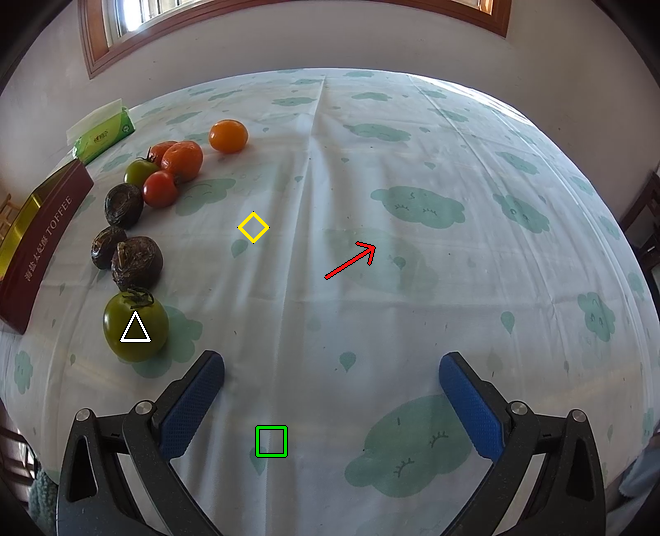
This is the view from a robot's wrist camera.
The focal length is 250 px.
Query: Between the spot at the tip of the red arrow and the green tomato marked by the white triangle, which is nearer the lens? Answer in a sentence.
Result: Between the green tomato marked by the white triangle and the spot at the tip of the red arrow, the lens is nearest to the green tomato marked by the white triangle.
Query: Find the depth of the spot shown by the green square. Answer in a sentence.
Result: The spot shown by the green square appears at a camera distance of 0.093 m.
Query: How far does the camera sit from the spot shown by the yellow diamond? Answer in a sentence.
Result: Along the camera's viewing axis, the spot shown by the yellow diamond is 0.158 m out.
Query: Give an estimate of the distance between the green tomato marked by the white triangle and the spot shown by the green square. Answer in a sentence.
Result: The straight-line distance between the green tomato marked by the white triangle and the spot shown by the green square is 0.081 m.
